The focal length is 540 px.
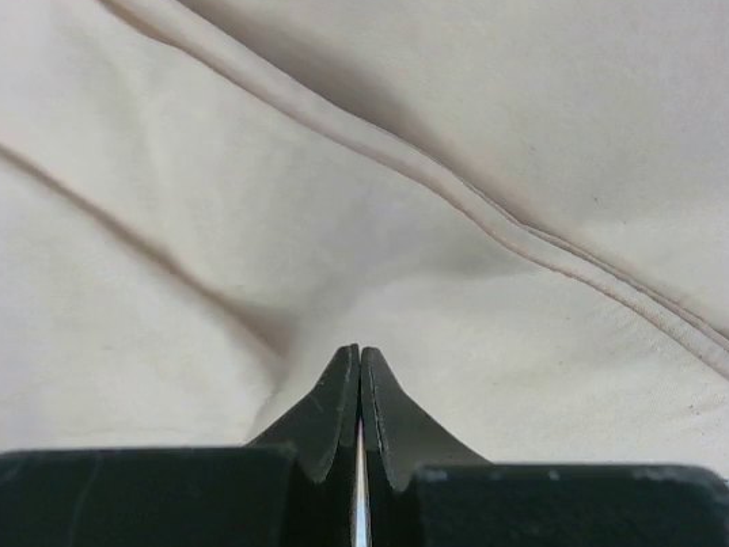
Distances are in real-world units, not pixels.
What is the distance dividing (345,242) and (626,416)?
0.423 ft

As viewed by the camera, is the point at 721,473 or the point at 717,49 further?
the point at 721,473

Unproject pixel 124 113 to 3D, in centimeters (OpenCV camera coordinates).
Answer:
(-6.7, -4.5, 15.0)

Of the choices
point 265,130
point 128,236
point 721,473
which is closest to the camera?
point 265,130

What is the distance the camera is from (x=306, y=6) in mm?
126

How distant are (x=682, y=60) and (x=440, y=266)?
8.1cm

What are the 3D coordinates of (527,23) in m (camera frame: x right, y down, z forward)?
(0.037, -0.056, 0.122)

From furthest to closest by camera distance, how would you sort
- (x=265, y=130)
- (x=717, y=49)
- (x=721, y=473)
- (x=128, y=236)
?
(x=721, y=473) > (x=128, y=236) > (x=265, y=130) > (x=717, y=49)

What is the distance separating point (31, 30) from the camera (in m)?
0.139

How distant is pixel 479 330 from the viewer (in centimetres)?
18.3

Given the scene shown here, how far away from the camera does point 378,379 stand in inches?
4.42

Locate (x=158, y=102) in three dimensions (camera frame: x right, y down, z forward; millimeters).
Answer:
(-56, -46, 146)

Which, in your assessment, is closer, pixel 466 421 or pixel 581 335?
pixel 581 335

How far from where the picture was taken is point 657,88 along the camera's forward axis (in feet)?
0.414

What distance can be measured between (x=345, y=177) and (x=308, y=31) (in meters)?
0.039

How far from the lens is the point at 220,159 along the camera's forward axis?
0.152 metres

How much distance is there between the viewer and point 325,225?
0.162 metres

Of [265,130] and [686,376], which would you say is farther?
[686,376]

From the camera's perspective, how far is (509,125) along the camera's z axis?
13.7 cm

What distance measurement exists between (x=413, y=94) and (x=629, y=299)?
92 millimetres

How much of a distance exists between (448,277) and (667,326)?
0.072 m

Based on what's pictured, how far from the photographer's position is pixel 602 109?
5.15 inches

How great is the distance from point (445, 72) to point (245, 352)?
109 millimetres
